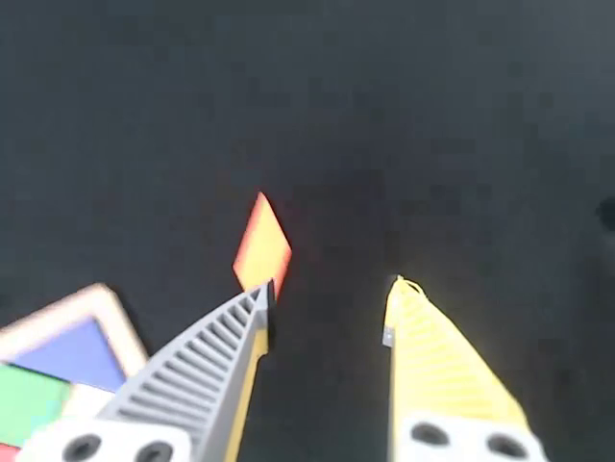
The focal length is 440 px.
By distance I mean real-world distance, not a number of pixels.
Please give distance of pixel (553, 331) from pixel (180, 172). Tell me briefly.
Just about 26.4 centimetres.
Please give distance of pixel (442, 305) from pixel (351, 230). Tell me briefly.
Just about 7.6 centimetres.
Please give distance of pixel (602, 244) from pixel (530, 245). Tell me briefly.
Just about 5.9 centimetres.
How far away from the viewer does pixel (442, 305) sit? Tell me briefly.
Maybe 28.0 centimetres.
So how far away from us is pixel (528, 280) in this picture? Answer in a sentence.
Pixel (528, 280) sits about 29.6 centimetres away.
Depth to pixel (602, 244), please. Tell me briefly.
31.3 centimetres or so.
